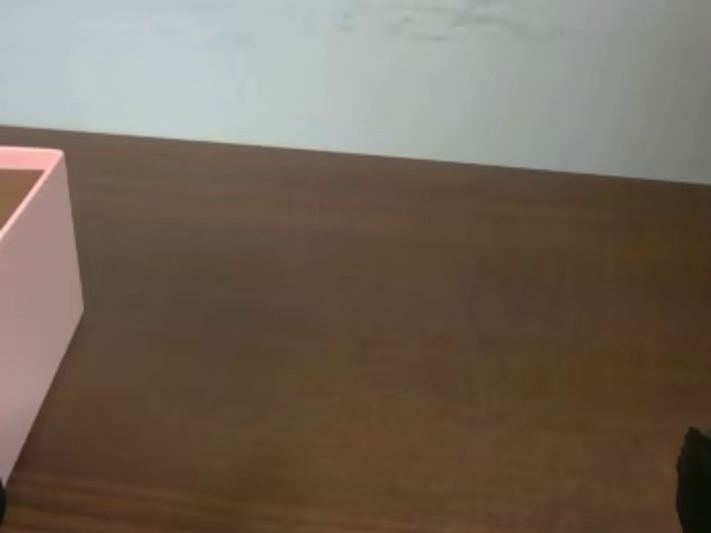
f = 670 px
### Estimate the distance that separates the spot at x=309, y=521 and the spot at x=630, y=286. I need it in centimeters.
29.5 cm

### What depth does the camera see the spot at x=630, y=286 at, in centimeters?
47.1 cm

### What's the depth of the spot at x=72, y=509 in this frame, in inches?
10.9 in

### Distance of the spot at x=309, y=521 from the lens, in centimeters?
28.5 cm

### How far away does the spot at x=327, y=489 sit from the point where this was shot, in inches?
11.8 in

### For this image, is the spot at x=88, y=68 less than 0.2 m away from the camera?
no

